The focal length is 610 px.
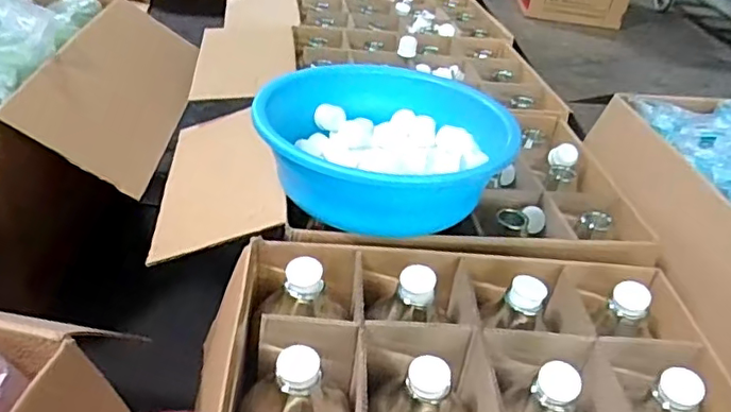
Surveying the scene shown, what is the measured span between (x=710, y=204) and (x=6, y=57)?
1152mm

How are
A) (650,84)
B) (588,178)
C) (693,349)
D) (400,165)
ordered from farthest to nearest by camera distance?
(650,84) > (588,178) > (400,165) > (693,349)

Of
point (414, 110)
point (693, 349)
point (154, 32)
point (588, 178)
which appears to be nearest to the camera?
point (693, 349)

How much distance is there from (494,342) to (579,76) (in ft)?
6.139

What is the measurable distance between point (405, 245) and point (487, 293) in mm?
131

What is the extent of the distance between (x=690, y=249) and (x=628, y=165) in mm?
204

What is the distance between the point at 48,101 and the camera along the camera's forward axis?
3.297 ft

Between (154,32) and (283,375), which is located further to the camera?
(154,32)

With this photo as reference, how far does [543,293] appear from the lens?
79.5cm

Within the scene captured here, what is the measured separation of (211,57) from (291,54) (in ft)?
0.597

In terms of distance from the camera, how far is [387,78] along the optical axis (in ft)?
3.323

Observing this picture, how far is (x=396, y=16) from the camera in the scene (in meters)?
1.754

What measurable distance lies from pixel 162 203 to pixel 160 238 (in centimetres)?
9.6

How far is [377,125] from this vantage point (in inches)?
41.08

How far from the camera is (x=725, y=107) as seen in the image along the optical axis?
3.978ft

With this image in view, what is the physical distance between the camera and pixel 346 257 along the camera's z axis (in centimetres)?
84.6

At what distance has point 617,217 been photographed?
3.452 feet

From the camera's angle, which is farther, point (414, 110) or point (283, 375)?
point (414, 110)

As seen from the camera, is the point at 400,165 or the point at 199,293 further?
the point at 199,293

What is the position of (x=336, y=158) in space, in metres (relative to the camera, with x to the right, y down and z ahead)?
(-0.047, -0.076, 0.987)

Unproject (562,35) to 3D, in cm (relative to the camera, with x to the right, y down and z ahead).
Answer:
(88.5, -76.6, 275.7)

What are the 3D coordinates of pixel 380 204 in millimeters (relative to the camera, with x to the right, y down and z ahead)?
(20, -2, 797)

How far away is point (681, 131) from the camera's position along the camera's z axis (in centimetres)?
112.4
